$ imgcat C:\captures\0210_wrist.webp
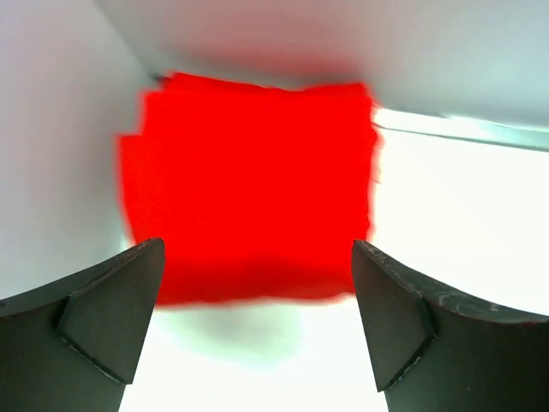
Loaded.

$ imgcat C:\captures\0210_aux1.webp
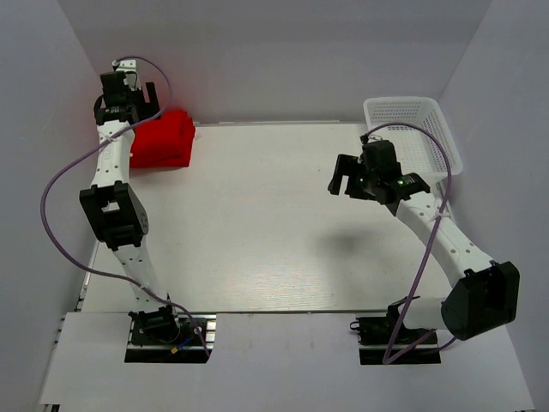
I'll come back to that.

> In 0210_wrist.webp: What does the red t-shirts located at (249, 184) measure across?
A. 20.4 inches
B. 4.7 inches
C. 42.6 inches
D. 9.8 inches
D
